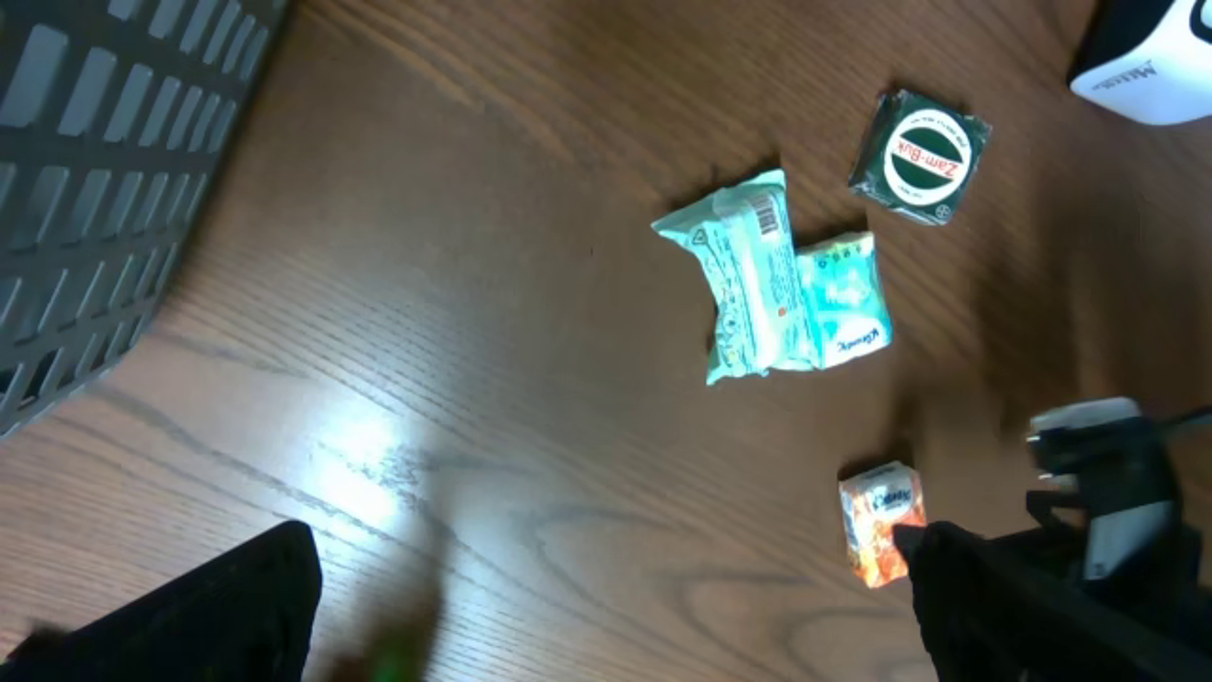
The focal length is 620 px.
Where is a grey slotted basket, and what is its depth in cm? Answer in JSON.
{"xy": [127, 72], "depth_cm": 20.0}
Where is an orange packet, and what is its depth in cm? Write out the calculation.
Pixel: (881, 493)
Edges: (877, 469), (893, 580)
Apparent size = √((893 − 877)² + (580 − 469)²) = 112 px
Physical size ≈ 7.6 cm
Distance from the camera = focal length × physical size ÷ apparent size = 620 × 7.6 ÷ 112 = 42.1 cm
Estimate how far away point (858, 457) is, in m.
0.431
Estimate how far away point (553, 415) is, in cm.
38.5
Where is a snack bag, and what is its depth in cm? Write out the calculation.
Pixel: (730, 228)
Edges: (718, 193), (746, 374)
Apparent size = √((746 − 718)² + (374 − 193)²) = 183 px
Physical size ≈ 10.7 cm
Distance from the camera = focal length × physical size ÷ apparent size = 620 × 10.7 ÷ 183 = 36.3 cm
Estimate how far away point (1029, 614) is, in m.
0.071
